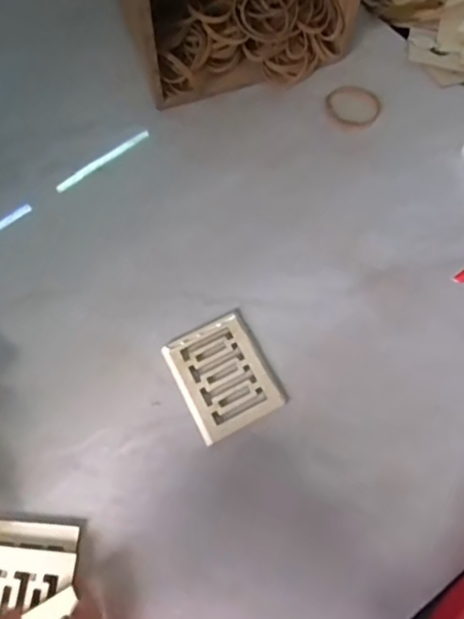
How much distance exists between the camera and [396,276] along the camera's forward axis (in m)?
0.464

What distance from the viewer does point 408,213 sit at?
1.597 feet

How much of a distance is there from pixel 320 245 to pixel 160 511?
0.792 ft

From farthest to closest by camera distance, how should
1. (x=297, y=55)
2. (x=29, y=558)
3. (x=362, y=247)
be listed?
(x=297, y=55) > (x=362, y=247) > (x=29, y=558)

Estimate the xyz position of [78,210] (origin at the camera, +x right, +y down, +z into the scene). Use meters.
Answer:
(-0.137, -0.089, 0.480)

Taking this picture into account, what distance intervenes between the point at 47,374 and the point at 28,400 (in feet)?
0.077

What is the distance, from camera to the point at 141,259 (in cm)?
46.5

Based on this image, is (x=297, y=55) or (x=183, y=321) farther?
(x=297, y=55)

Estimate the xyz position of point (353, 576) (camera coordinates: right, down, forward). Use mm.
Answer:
(78, 171, 389)

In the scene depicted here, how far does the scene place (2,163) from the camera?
531 millimetres

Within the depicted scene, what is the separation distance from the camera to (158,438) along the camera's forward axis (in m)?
0.411

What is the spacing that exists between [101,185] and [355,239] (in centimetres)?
23.1

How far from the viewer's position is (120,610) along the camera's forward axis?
1.242ft

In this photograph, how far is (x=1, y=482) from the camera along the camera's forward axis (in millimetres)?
402

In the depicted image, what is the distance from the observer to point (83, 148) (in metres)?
0.516

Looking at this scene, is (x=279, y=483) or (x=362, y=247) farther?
(x=362, y=247)

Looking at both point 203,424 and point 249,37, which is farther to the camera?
point 249,37

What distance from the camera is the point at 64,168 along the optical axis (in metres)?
0.504

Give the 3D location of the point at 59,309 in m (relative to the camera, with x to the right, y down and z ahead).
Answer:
(-0.142, -0.001, 0.448)

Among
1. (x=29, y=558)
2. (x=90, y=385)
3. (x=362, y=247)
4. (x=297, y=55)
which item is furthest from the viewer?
(x=297, y=55)

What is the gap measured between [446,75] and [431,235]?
0.185 m

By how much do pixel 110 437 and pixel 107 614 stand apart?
0.108 m

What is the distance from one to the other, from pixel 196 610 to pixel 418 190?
0.371 m
